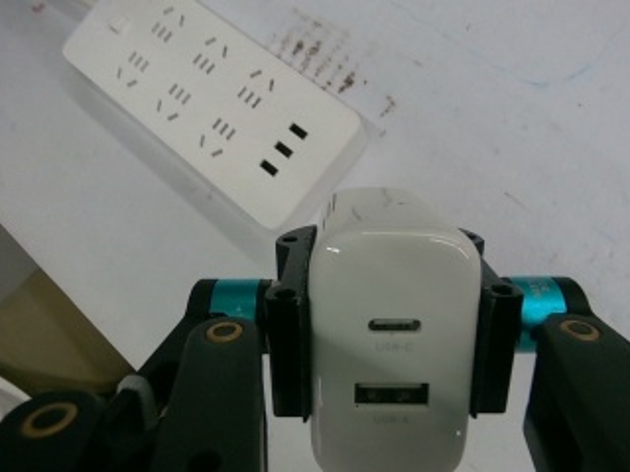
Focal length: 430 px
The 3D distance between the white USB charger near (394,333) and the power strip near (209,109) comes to 23 centimeters.
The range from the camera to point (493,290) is 8 centimeters.
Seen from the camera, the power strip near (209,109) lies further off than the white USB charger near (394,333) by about 19 centimeters.
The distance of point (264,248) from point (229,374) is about 22 centimeters.
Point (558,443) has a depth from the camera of 6 centimeters.
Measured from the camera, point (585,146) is 24 centimeters away.
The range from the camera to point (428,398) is 8 centimeters.
